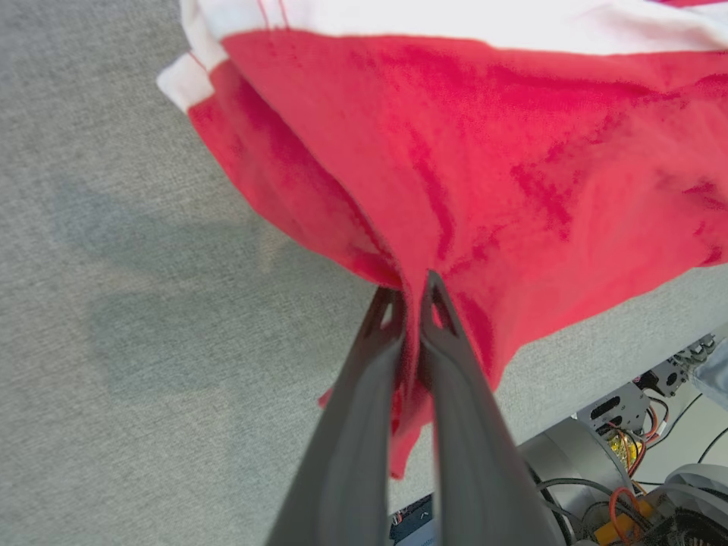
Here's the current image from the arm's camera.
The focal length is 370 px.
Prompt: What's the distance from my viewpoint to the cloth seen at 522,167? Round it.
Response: 6 in

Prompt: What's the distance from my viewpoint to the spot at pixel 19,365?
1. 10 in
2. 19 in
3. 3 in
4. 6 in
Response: 4.

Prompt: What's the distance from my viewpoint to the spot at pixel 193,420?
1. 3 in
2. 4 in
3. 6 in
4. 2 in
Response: 3.

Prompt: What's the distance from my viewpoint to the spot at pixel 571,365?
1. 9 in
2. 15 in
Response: 1.

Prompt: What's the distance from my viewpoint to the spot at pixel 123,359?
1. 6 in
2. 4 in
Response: 1.

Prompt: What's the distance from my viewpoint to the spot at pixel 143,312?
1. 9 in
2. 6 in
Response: 2.

